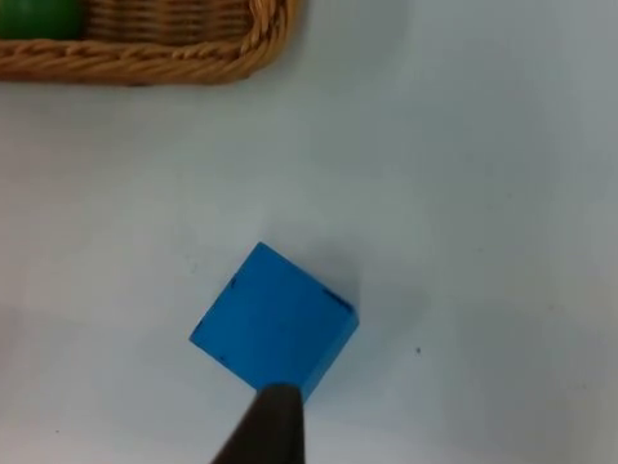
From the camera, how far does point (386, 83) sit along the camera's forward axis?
15.52 inches

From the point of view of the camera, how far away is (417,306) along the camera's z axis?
1.193ft

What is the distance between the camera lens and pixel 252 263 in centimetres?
33.0

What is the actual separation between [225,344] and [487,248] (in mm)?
131

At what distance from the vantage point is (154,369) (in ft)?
1.213

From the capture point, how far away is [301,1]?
1.349 feet

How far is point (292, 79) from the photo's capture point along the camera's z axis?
0.400 metres

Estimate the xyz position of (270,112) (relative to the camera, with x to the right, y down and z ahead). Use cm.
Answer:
(-1.9, -6.0, 39.7)

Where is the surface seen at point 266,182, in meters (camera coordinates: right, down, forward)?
(-0.021, -0.025, 0.388)

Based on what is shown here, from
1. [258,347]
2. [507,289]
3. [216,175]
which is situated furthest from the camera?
[216,175]

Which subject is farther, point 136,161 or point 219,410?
point 136,161

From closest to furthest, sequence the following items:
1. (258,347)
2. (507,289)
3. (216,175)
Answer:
(258,347) → (507,289) → (216,175)

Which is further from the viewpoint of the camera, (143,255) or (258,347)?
(143,255)

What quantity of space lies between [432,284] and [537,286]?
0.156 ft

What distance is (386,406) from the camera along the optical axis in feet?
1.160

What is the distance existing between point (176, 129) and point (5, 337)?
0.129 m

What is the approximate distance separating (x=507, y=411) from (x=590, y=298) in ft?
0.211

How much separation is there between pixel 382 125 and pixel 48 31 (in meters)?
0.163

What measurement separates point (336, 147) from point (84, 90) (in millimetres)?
134

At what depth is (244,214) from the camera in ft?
1.261

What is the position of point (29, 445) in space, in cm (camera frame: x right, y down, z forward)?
(-12.7, 9.7, 36.7)

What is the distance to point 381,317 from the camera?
0.364 metres

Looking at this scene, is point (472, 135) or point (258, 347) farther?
point (472, 135)
